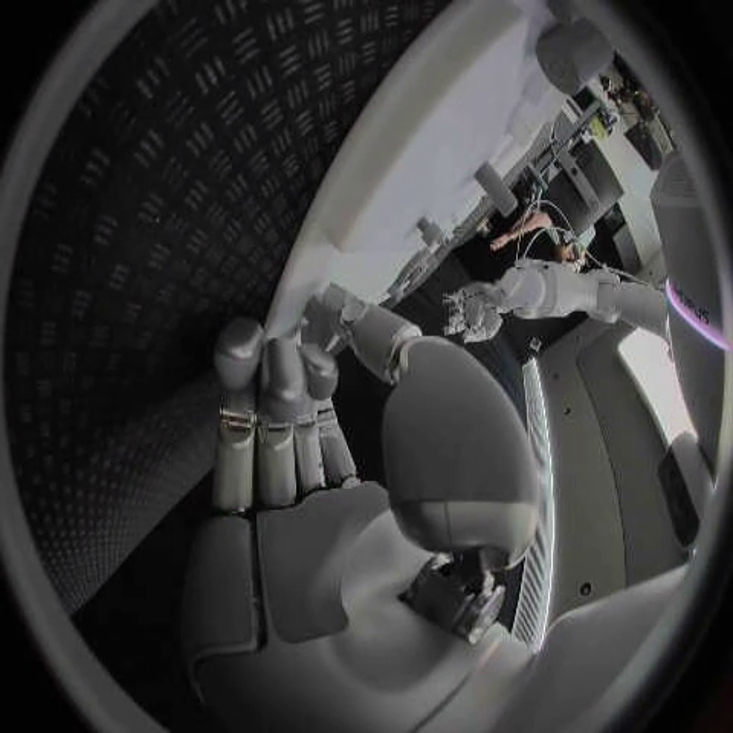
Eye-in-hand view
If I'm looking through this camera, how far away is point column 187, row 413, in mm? About 95mm
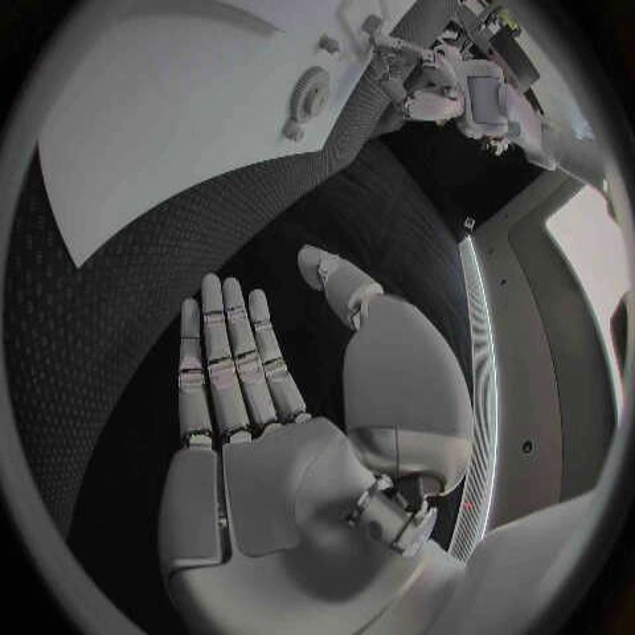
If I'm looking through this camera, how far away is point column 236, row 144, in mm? About 126mm
